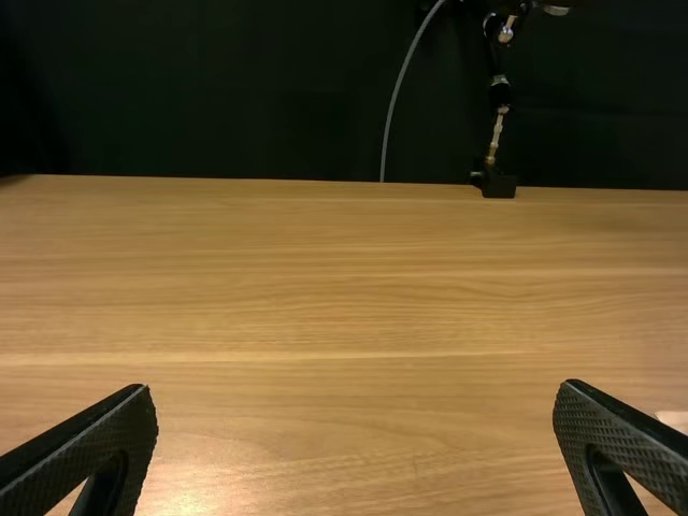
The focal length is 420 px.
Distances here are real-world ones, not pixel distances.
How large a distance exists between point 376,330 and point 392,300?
4.4cm

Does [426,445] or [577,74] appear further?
[577,74]

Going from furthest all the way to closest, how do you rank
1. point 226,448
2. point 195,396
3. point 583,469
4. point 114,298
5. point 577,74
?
point 577,74 > point 114,298 > point 195,396 > point 226,448 > point 583,469

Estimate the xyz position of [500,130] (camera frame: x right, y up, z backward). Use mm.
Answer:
(218, 179, -597)

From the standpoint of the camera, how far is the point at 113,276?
37.7cm

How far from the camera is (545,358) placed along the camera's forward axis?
320 millimetres

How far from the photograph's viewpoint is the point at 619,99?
2.269ft

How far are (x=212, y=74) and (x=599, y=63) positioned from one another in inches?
23.83

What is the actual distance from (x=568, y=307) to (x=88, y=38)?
0.704m

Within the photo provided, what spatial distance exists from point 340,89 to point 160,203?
12.69 inches

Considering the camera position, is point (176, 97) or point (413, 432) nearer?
point (413, 432)

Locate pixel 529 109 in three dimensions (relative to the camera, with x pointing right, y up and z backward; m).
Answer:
(0.301, 0.244, -0.693)

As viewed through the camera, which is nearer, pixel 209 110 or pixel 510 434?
pixel 510 434

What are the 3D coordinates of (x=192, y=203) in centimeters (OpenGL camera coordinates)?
(-19.0, 6.4, -51.4)

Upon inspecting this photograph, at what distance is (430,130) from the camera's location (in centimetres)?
68.7

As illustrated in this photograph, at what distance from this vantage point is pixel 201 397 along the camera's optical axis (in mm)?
270

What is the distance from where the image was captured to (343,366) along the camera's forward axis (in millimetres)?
302

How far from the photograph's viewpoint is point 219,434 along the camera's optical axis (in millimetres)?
248

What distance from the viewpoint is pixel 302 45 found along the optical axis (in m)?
0.615

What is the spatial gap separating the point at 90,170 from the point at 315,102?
0.387 meters

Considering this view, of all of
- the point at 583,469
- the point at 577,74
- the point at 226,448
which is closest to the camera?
the point at 583,469

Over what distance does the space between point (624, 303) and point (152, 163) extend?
682 millimetres

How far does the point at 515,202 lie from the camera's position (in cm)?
58.1
